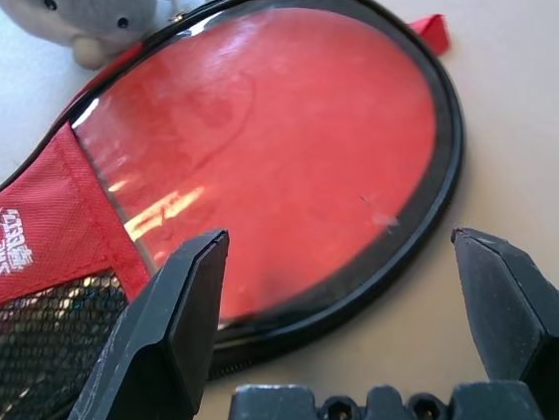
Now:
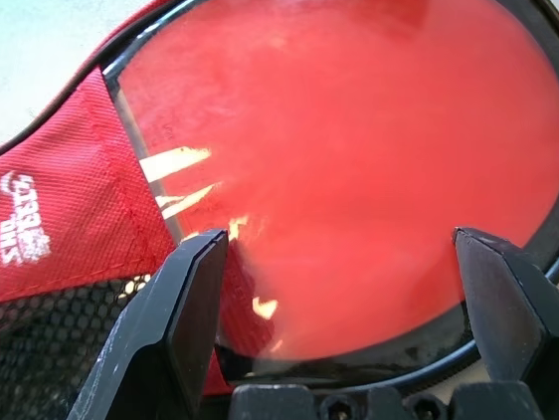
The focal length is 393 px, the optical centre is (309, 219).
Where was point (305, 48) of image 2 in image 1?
[233, 82]
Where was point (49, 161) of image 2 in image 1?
[30, 196]
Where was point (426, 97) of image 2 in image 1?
[332, 108]
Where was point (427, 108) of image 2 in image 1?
[333, 117]
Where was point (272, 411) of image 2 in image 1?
on the gripper
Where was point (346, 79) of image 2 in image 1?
[268, 102]
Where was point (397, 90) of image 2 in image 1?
[309, 105]
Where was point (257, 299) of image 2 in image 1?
hidden
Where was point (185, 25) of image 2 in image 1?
[134, 75]
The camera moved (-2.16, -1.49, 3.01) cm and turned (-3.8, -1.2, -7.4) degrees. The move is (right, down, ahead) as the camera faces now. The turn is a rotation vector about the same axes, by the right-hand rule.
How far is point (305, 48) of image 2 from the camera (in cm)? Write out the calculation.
Same point in image 1: (233, 82)
Lens distortion: small
Without the rotation = (233, 82) rotated by (3.8, 1.2, 7.4) degrees = (260, 44)
Disparity in x = 260 - 305 = -45 px
Pixels from centre = 260 - 309 = -49 px
Depth = (focal length × move right - pixels from centre × move ahead) / disparity = (393 × (-2.16) - (-49) × 3.01) / (-45) = (-848.88 - (-147.49)) / (-45) = -701.39 / (-45) = 15.6 cm
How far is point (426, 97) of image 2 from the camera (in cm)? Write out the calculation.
Same point in image 1: (332, 108)
Lens distortion: small
Without the rotation = (332, 108) rotated by (3.8, 1.2, 7.4) degrees = (357, 84)
Disparity in x = 357 - 426 = -69 px
Pixels from centre = 357 - 309 = 48 px
Depth = (focal length × move right - pixels from centre × move ahead) / disparity = (393 × (-2.16) - 48 × 3.01) / (-69) = (-848.88 - 144.48) / (-69) = -993.36 / (-69) = 14.4 cm
